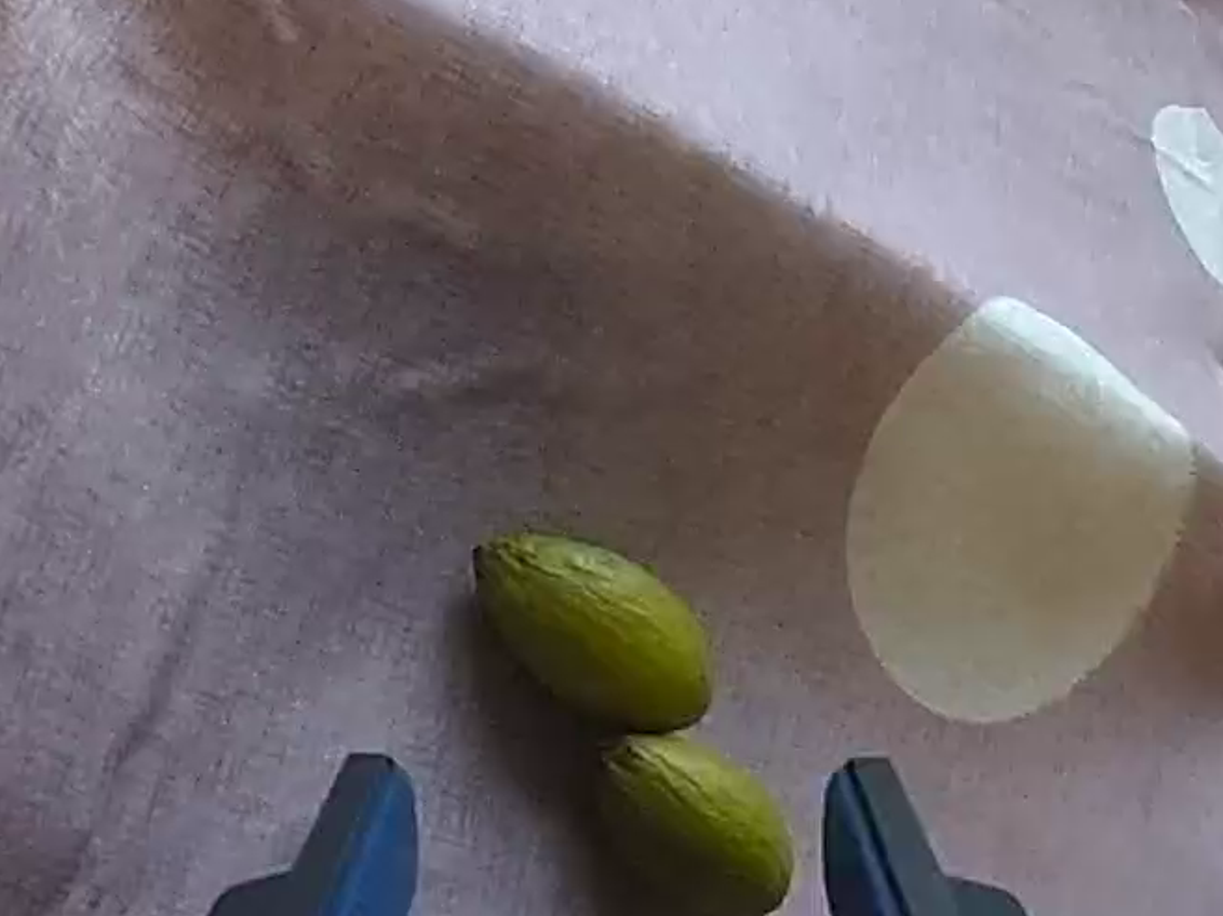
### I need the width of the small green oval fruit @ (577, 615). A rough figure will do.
18 millimetres

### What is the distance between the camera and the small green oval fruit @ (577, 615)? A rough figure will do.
129 millimetres

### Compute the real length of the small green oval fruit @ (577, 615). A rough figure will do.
32 millimetres

